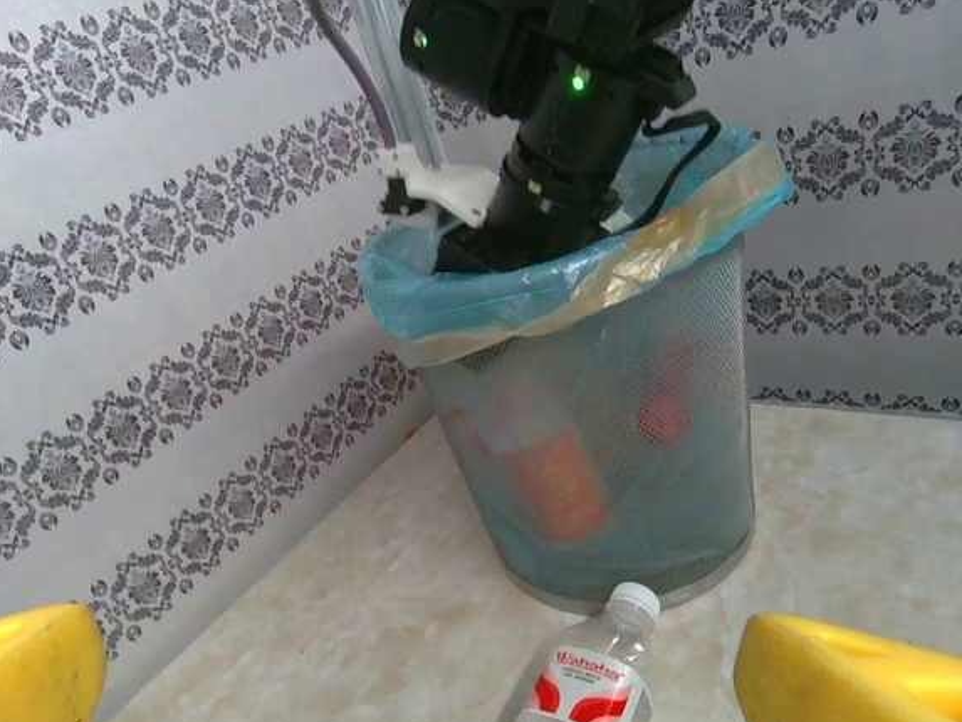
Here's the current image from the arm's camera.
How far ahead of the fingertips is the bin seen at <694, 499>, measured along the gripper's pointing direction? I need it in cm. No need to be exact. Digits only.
30

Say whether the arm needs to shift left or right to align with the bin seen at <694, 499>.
right

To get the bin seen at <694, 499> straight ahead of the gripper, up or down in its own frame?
down

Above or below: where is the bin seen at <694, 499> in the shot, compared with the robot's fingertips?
above

